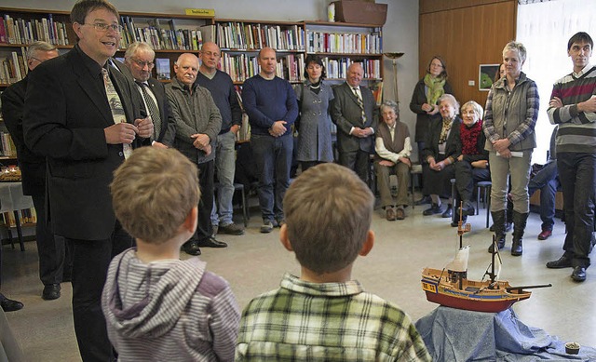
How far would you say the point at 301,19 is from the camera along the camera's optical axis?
660 centimetres

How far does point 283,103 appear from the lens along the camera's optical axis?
211 inches

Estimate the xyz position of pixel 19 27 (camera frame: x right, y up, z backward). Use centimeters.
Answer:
(-259, 142, -507)

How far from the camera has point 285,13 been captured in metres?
6.50

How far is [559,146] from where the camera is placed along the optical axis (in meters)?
3.84

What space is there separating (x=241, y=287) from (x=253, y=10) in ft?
12.1

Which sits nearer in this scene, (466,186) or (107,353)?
(107,353)

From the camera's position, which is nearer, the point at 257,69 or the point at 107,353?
the point at 107,353

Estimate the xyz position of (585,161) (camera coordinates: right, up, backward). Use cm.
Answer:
(195, 13, -371)

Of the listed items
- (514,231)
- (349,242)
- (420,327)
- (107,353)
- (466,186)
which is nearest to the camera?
(349,242)

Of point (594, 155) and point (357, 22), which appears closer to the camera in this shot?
point (594, 155)

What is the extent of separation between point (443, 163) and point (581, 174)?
6.14 feet

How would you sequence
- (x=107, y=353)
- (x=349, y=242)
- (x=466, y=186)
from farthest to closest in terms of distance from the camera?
(x=466, y=186), (x=107, y=353), (x=349, y=242)

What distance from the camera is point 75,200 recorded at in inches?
85.6

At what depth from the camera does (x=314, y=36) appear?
6484mm

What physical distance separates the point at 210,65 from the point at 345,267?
167 inches

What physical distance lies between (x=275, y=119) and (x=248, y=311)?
4195mm

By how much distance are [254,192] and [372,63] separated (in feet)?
7.51

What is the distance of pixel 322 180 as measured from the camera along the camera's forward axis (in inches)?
45.6

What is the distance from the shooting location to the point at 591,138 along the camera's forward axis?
3.67 m

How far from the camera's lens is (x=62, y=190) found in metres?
2.17

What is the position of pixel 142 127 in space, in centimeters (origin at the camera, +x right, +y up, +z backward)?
(-67, 23, -236)

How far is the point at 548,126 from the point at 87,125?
5.13 meters
